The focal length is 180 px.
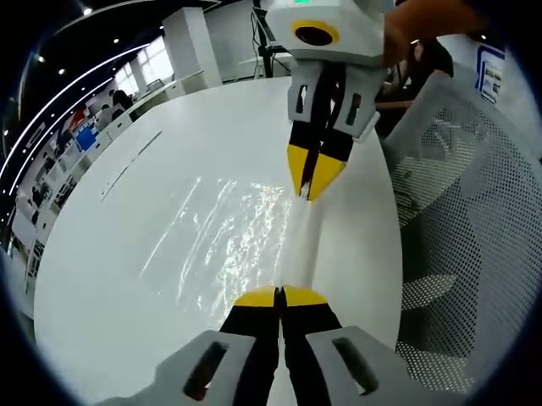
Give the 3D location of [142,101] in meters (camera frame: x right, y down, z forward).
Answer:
(-2.003, -1.535, 1.794)

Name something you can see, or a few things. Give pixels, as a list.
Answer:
- clear resealable bag [227,237]
- white round table [102,278]
- grey mesh chair [461,211]

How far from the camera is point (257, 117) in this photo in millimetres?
372

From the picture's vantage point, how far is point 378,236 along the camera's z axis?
0.16 metres

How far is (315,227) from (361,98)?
0.13 meters

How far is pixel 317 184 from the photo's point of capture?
6.10 inches

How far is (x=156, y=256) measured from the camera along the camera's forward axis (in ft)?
0.60

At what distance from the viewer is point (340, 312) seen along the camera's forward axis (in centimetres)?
12.5

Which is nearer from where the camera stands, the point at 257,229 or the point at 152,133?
the point at 257,229

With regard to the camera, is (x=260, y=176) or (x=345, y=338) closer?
(x=345, y=338)

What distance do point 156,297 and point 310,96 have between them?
0.843ft

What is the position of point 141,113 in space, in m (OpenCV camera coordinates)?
(-2.207, -1.477, 2.023)

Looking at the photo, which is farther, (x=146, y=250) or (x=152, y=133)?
(x=152, y=133)

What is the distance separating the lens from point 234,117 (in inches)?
15.48

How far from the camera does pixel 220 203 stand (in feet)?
0.73

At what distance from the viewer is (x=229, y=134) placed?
336 mm

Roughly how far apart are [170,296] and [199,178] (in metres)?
0.18

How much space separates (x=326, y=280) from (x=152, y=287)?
19.2cm
